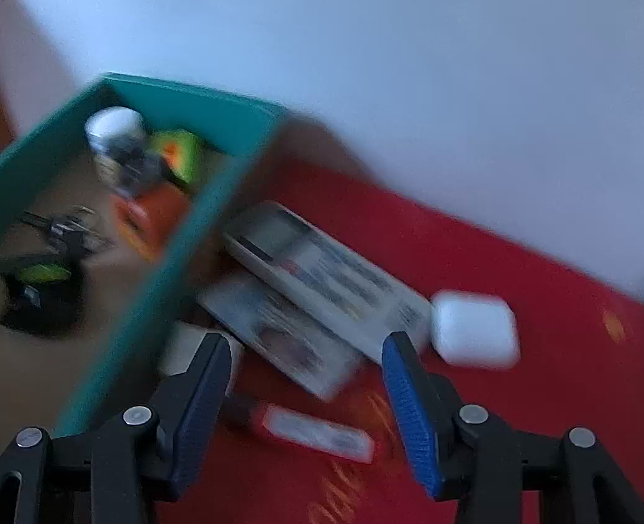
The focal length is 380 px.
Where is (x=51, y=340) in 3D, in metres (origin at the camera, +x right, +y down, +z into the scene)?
(-0.174, 0.054, 0.199)

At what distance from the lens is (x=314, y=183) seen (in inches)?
11.86

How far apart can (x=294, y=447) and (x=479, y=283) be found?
17.1 cm

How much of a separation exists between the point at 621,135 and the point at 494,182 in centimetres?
11.9

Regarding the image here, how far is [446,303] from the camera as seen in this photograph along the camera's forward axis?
0.736 feet

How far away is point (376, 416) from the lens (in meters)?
0.201

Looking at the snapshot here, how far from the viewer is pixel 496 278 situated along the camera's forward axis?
0.876 ft

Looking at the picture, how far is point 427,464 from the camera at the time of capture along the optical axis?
71mm

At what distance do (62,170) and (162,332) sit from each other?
0.211m

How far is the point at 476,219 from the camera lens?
318 millimetres

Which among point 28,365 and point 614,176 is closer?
point 28,365

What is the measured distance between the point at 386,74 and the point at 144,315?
0.773 feet

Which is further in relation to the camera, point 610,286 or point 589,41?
point 610,286

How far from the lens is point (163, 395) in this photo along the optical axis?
81 mm

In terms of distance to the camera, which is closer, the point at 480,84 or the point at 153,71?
the point at 480,84

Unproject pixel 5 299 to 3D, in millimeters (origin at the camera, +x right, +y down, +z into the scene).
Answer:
(-227, 31, 206)

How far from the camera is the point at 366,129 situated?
0.300 metres

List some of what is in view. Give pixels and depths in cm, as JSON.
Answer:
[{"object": "red cloth", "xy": [577, 375], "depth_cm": 22.4}, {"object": "small white rounded plastic case", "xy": [474, 328], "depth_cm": 21.2}]
